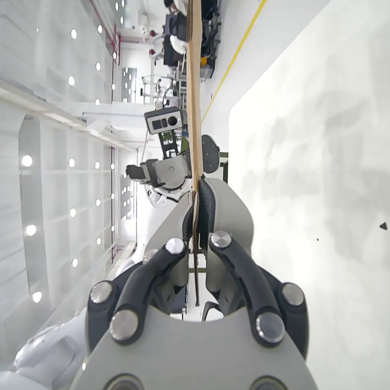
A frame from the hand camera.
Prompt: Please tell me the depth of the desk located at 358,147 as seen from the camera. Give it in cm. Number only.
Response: 19.5

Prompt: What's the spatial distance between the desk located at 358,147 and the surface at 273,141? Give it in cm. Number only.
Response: 19.8

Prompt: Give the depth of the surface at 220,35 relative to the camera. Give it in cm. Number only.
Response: 262.2

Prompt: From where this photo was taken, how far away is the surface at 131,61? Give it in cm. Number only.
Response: 575.6

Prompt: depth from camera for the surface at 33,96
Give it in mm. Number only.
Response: 3408

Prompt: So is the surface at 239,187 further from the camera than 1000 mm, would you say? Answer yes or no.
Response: no

